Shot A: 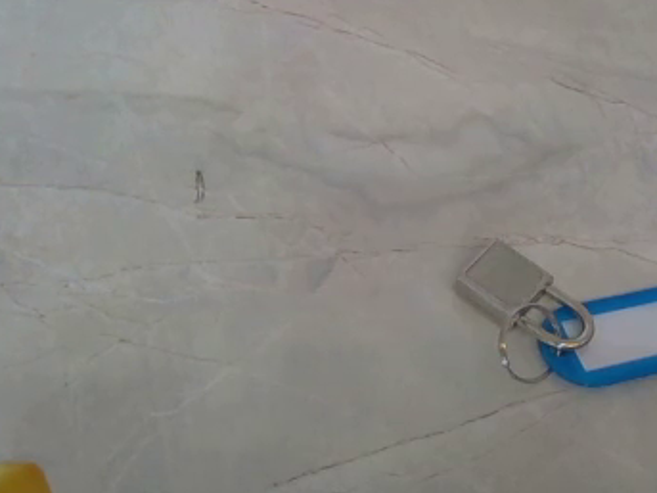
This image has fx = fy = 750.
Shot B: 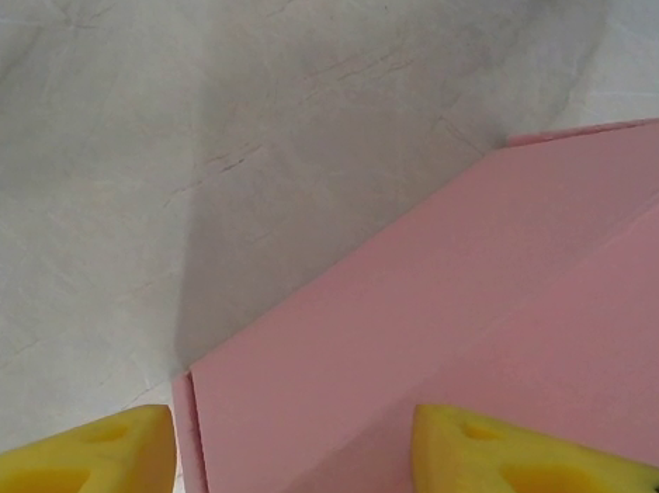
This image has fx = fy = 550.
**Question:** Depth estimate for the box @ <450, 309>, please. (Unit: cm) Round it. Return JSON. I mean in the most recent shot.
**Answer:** {"estimate_cm": 12}

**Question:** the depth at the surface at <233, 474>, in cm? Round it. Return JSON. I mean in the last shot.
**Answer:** {"estimate_cm": 10}

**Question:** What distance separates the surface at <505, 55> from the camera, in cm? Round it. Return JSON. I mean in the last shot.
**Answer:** {"estimate_cm": 22}

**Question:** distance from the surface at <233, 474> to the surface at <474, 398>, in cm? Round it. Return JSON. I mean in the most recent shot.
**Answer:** {"estimate_cm": 5}

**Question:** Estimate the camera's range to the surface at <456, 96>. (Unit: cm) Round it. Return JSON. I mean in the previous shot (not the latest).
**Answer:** {"estimate_cm": 22}

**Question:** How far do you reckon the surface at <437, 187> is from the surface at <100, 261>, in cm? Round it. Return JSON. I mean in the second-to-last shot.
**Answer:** {"estimate_cm": 9}

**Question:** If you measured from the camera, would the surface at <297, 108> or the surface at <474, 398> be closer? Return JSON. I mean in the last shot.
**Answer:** {"estimate": "surface at <474, 398>"}

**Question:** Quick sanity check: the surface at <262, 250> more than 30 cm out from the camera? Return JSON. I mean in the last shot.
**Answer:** {"estimate": false}

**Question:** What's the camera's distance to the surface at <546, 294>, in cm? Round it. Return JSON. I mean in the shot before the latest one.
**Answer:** {"estimate_cm": 18}

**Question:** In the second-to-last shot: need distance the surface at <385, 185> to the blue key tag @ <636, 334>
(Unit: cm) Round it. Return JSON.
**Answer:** {"estimate_cm": 8}

